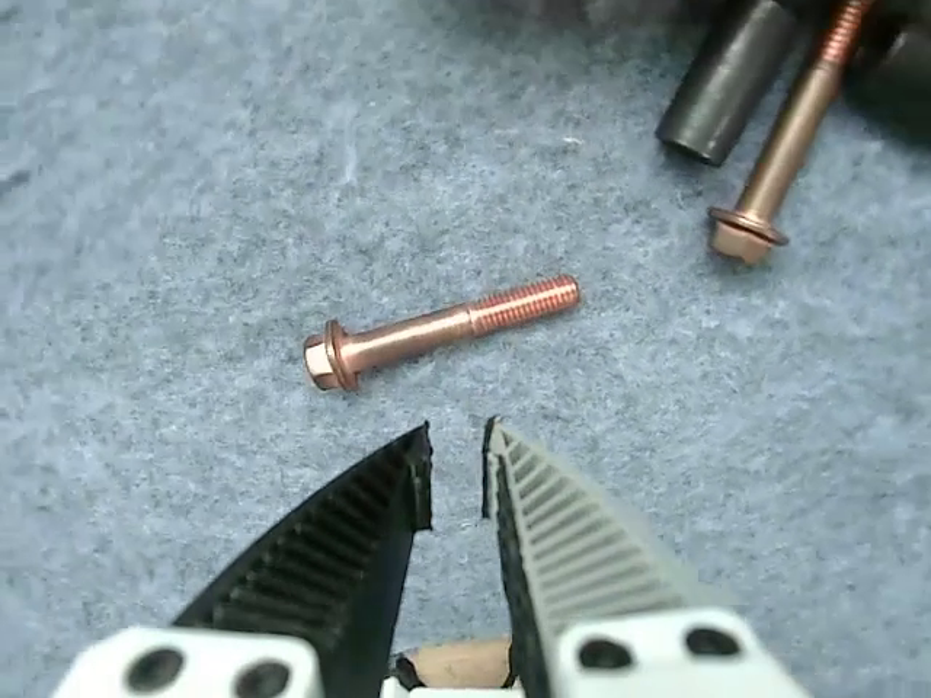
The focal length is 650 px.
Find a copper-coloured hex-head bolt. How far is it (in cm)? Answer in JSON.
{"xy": [338, 355], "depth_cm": 17.9}
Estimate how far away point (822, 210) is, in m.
0.170
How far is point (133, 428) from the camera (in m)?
0.201
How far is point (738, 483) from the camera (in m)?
0.199
